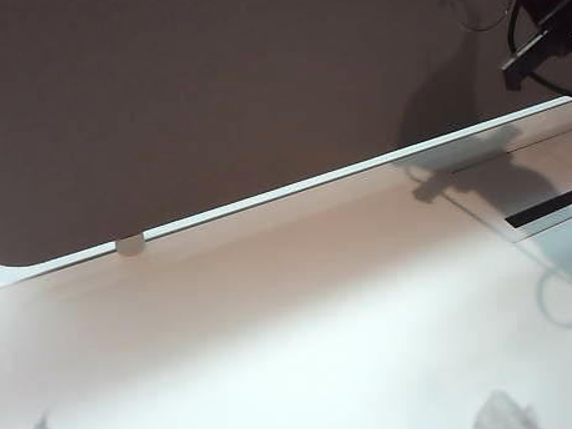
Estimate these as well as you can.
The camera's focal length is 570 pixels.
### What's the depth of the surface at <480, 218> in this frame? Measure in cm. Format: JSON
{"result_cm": 52.6}

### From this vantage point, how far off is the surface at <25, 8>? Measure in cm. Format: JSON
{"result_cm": 31.6}

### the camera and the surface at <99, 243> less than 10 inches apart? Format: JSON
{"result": false}

